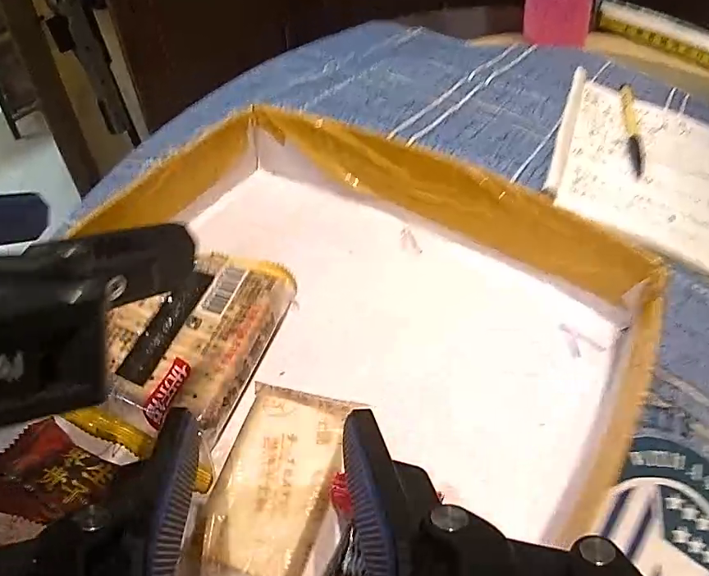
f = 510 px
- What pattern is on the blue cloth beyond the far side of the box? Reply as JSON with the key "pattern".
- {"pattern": "white stripes"}
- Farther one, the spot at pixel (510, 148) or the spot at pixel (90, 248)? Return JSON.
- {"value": "spot at pixel (510, 148)"}
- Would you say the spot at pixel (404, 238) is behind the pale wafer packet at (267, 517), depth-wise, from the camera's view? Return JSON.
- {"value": true}
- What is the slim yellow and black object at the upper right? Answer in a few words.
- A pen
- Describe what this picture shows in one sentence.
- A black gripper reaches into a shallow white-lined box holding a few wrapped snacks, set on a blue cloth beside paper with handwriting.
